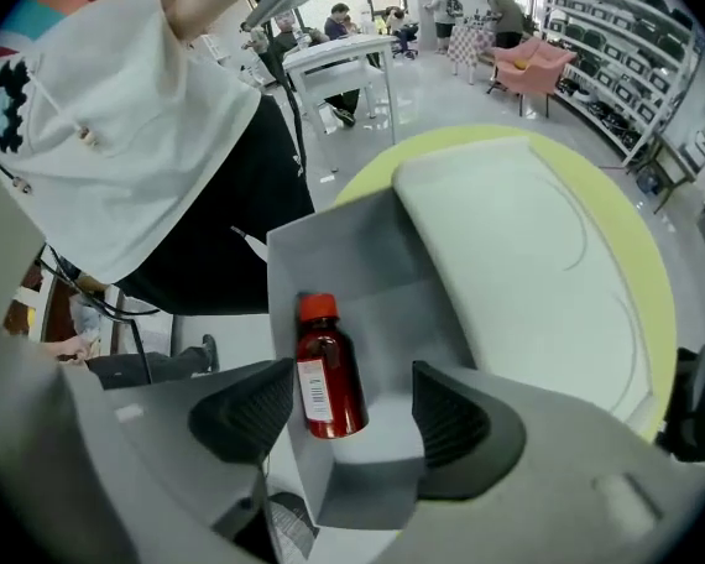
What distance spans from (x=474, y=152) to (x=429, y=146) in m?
0.153

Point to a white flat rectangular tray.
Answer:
[518, 255]

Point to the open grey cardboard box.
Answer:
[375,286]

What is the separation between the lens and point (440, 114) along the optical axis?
1338mm

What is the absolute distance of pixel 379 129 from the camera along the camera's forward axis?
1.356 metres

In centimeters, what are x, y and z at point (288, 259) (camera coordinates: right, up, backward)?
(-6.4, 2.3, -18.0)

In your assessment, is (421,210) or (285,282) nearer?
(421,210)

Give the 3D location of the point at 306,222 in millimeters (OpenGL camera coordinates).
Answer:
(-40, 52, -155)

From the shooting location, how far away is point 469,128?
0.227 m

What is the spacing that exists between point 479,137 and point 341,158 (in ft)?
4.510

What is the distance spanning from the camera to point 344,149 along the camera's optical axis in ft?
4.445

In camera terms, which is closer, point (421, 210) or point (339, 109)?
point (421, 210)

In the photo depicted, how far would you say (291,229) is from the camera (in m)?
0.158

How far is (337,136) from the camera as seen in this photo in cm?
140.9

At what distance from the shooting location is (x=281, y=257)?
174 millimetres

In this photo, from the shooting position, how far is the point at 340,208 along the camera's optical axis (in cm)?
14.9

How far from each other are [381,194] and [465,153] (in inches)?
3.07

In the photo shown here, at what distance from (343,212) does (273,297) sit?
3.60 inches
